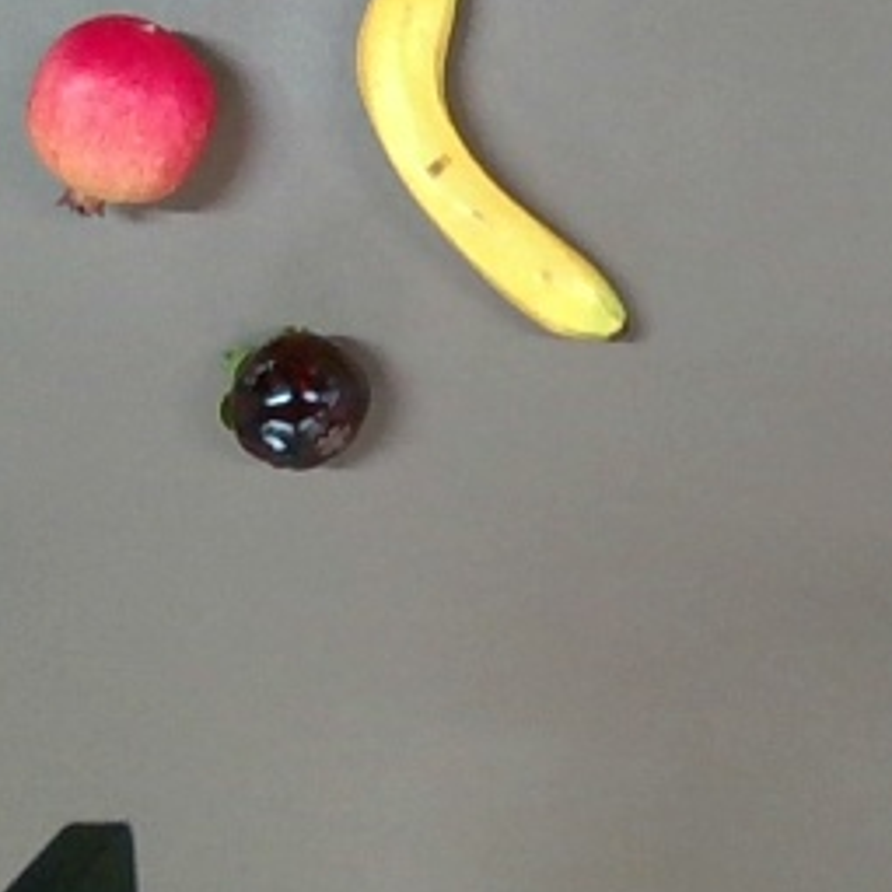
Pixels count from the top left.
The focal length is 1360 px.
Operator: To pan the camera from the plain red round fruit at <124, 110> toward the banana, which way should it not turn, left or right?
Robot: Left
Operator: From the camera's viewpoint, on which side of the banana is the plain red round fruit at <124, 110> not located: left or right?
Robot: Right
